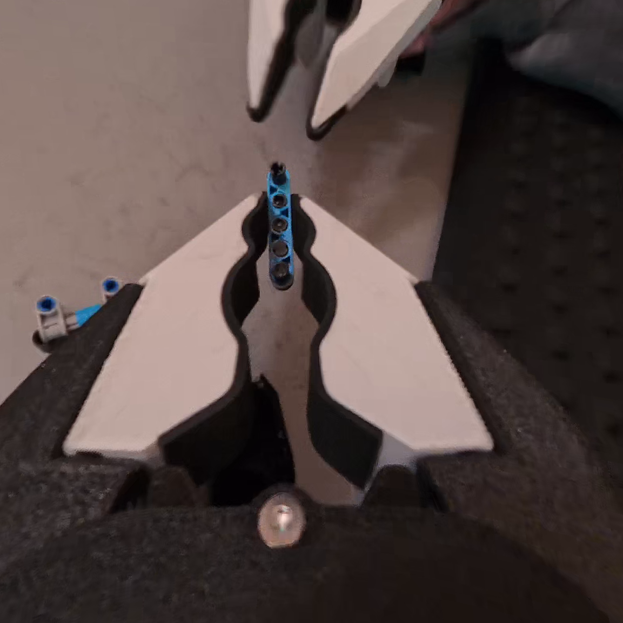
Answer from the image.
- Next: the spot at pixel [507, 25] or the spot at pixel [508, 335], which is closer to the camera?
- The spot at pixel [508, 335].
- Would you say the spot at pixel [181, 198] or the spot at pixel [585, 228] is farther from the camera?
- The spot at pixel [585, 228].
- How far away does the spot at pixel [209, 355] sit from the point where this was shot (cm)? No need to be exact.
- 8 centimeters.
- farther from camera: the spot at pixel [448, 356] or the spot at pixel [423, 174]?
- The spot at pixel [423, 174].
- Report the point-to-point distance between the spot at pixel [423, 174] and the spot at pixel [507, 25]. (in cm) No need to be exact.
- 11 centimeters.
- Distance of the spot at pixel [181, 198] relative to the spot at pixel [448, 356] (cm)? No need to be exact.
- 15 centimeters.
